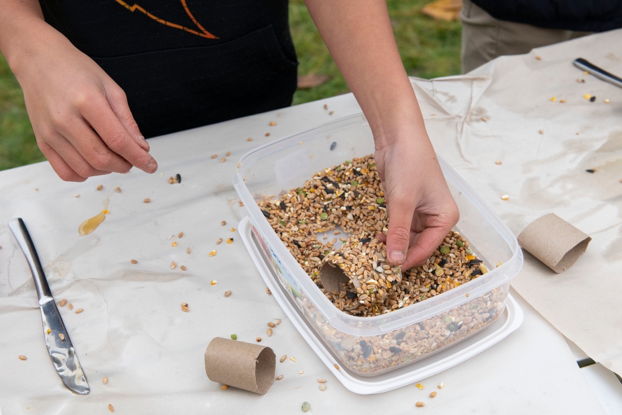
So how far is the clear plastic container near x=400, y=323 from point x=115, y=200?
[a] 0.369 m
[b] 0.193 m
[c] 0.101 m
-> [a]
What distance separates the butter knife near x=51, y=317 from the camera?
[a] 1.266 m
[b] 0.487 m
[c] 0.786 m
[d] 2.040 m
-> [c]
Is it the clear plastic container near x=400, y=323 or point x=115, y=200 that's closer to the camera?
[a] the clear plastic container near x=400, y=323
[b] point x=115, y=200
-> [a]
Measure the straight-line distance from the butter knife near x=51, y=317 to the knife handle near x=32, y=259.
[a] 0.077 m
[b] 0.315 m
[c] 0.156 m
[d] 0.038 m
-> [a]
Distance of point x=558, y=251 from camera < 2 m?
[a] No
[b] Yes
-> [b]
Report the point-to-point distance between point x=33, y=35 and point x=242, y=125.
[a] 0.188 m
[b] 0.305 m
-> [b]
